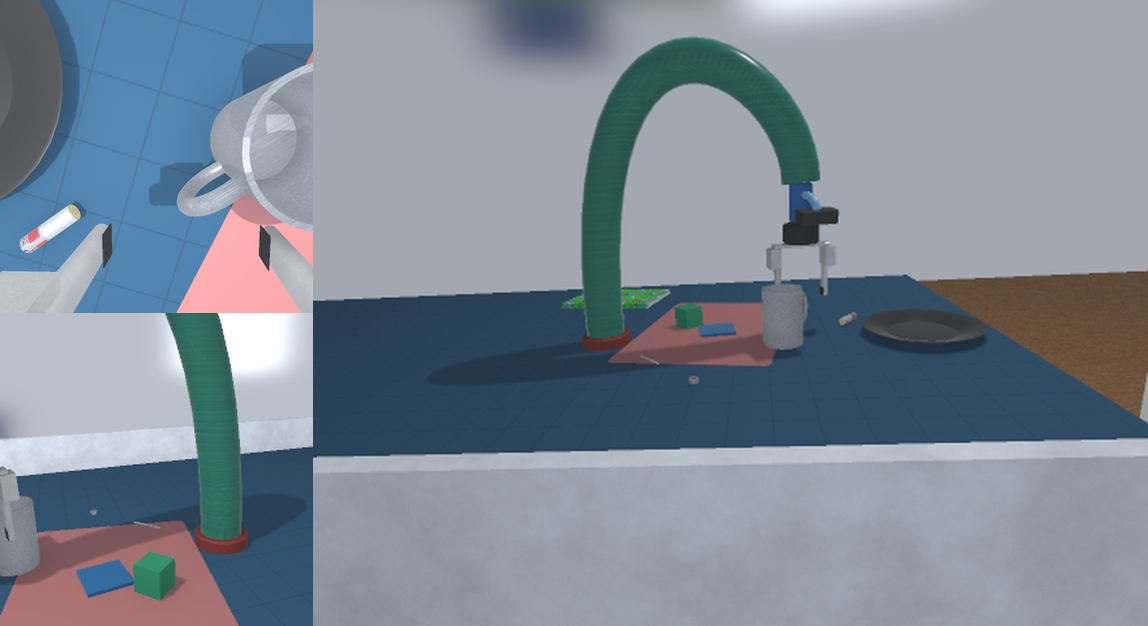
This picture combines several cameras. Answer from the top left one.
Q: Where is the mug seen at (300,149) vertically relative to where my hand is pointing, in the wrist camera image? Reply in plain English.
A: To line the gripper up with the mug seen at (300,149) in its own frame, it must move 1.8 inches up.
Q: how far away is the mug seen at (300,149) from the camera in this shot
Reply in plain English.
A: The mug seen at (300,149) appears at a camera distance of 7.5 inches.
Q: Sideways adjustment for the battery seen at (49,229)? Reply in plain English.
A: The off-center distance of the battery seen at (49,229) from the gripper centerline is 4.1 inches left.
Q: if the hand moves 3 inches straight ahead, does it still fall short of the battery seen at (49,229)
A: no
